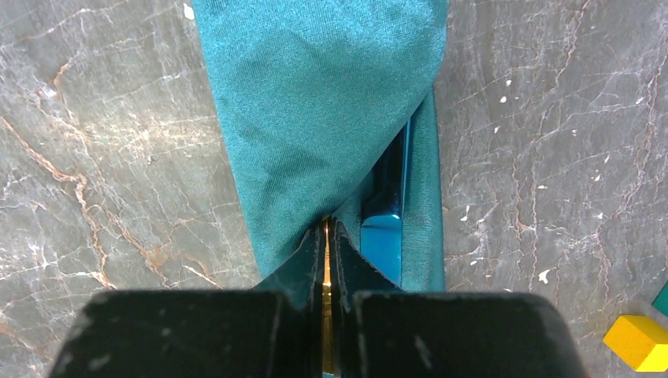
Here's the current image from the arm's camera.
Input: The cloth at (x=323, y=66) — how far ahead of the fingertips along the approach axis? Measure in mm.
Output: 19 mm
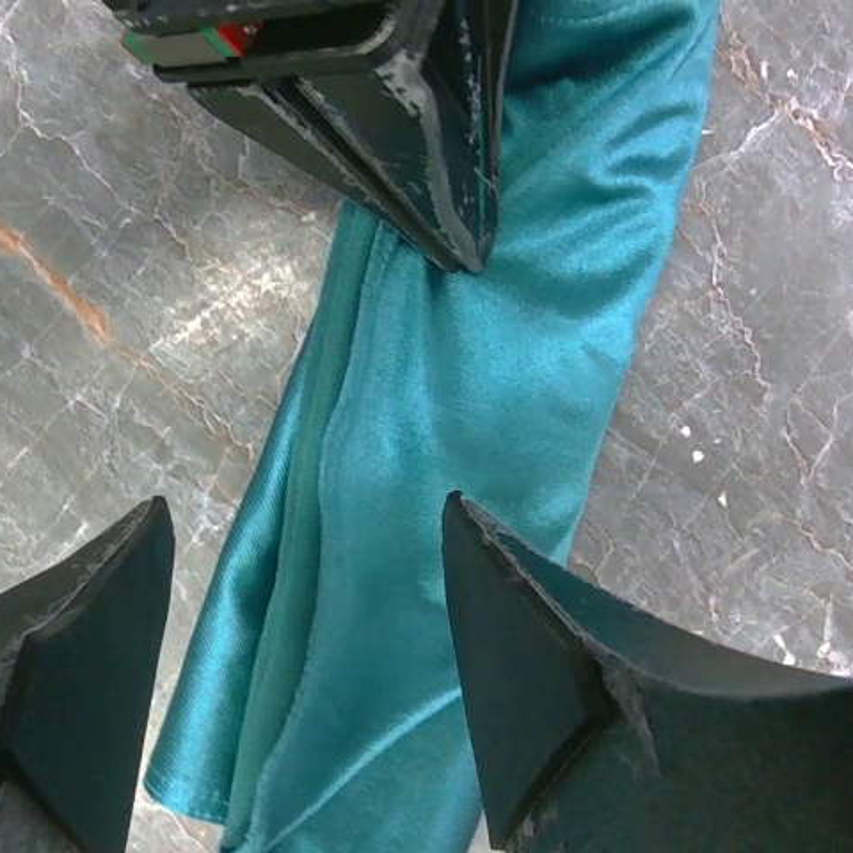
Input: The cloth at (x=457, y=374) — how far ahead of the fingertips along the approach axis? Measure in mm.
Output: 53 mm
